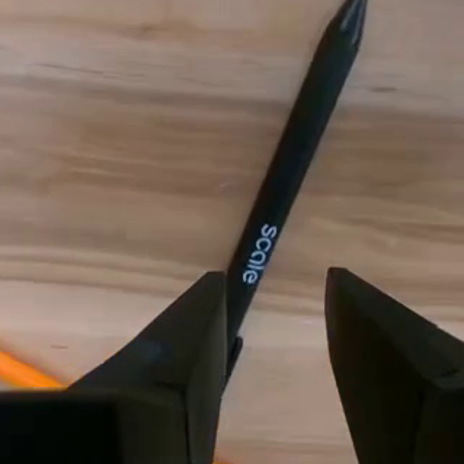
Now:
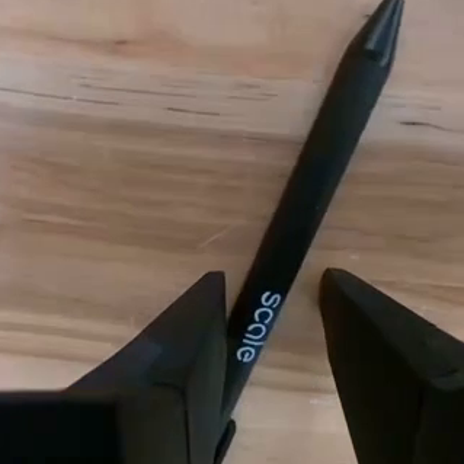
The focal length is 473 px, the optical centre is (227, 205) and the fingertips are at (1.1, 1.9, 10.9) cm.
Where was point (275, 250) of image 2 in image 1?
[272, 192]
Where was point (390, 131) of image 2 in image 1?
[361, 96]
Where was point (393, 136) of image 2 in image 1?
[363, 99]
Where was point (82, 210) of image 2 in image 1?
[118, 164]
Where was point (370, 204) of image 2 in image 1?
[347, 156]
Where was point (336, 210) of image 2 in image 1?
[319, 161]
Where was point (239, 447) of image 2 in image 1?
[245, 361]
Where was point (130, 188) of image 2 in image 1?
[156, 145]
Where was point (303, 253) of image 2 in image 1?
[293, 197]
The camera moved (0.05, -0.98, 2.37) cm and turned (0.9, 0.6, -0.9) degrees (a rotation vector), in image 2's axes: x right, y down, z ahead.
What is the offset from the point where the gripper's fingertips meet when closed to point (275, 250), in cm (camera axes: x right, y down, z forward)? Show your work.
Match in image 1: (272, 192)
Lens distortion: small
Without the rotation = (272, 192) rotated by (-0.9, -0.6, 0.9) degrees = (267, 200)
Disparity in y = 200 − 250 = -50 px
Pixels from centre = 200 − 205 = -5 px
Depth = (focal length × move down − pixels from centre × move ahead) / disparity = (473 × (-0.98) − (-5) × 2.37) / (-50) = (-463.54 − (-11.85)) / (-50) = -451.69 / (-50) = 9.0 cm
Right of the camera = (x − centre x) × depth / focal length = (275 − 227) × 9.0 / 473 = 0.9 cm
Down from the camera = (y − centre y) × depth / focal length = (250 − 205) × 9.0 / 473 = 0.9 cm
From the fingertips = (right, down, depth) − fingertips = (0.9, 0.9, 9.0) − (1.1, 1.9, 10.9) = (-0.2, -1.0, -1.9) cm
Is that point where the fingertips would close? maybe
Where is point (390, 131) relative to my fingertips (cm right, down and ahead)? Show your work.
Match in image 1: (361, 96)
Lens distortion: small
Without the rotation = (361, 96) rotated by (-0.9, -0.6, 0.9) degrees = (357, 106)
Disparity in x = 357 − 390 = -33 px
Pixels from centre = 357 − 227 = 130 px
Depth = (focal length × move right − pixels from centre × move ahead) / disparity = (473 × 0.05 − 130 × 2.37) / (-33) = (23.65 − 308.1) / (-33) = -284.45 / (-33) = 8.6 cm
Right of the camera = (x − centre x) × depth / focal length = (390 − 227) × 8.6 / 473 = 3.0 cm
Down from the camera = (y − centre y) × depth / focal length = (131 − 205) × 8.6 / 473 = -1.3 cm
From the fingertips = (right, down, depth) − fingertips = (3.0, -1.3, 8.6) − (1.1, 1.9, 10.9) = (1.9, -3.2, -2.3) cm
Is that point where the fingertips would close? no
